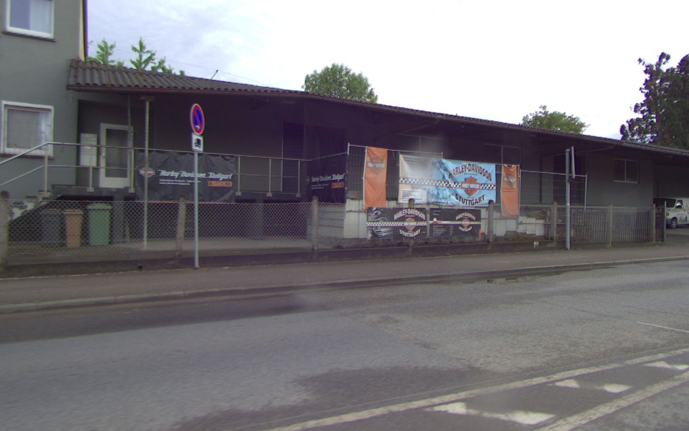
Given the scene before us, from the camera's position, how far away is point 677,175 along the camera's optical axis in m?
33.2

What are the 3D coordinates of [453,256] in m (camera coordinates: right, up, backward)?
(2.87, -1.04, -12.07)

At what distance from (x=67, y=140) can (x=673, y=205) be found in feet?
107

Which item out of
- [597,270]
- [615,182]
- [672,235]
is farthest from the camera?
[615,182]

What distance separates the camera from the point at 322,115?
55.0 ft

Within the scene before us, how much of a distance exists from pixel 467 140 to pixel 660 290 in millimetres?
13067

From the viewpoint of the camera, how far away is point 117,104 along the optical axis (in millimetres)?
13609

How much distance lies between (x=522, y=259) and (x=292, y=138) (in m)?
8.78

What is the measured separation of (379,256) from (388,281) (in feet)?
7.49

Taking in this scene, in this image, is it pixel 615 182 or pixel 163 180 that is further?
pixel 615 182

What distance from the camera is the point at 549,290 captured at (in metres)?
8.24

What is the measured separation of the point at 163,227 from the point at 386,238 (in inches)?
275

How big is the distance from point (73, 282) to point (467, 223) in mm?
10196

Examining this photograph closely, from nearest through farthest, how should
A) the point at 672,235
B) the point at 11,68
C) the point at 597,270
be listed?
the point at 597,270, the point at 11,68, the point at 672,235

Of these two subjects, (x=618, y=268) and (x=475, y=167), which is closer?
(x=618, y=268)

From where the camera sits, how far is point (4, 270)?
7733 millimetres

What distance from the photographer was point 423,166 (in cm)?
1390

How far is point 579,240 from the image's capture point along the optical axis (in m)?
16.3

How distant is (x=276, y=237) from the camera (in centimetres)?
1385

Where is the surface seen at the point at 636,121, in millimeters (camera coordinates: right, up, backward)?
(39252, 12271, -62079)

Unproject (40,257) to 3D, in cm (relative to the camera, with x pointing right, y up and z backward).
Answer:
(-614, -82, -886)

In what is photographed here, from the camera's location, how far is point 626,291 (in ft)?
27.3
